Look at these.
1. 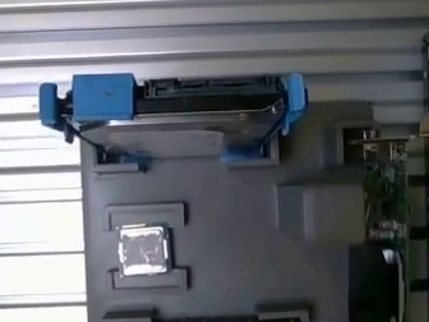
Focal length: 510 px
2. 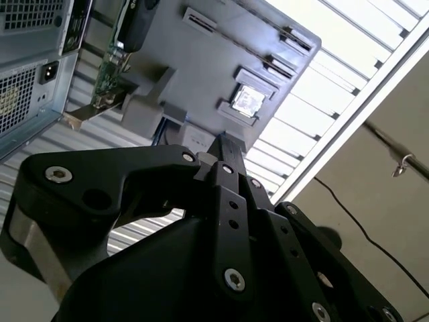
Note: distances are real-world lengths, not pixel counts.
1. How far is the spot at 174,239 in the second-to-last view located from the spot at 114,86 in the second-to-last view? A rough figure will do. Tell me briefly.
Somewhere around 173 millimeters.
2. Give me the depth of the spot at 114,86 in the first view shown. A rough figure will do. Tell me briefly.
Maybe 220 millimeters.
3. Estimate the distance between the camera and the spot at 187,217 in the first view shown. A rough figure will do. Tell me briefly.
368 millimeters, roughly.
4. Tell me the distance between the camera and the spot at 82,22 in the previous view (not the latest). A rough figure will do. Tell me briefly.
Looks like 381 millimeters.
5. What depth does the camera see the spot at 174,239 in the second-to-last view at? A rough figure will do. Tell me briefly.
Maybe 367 millimeters.
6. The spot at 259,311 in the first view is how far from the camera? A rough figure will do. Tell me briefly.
It's about 360 millimeters away.
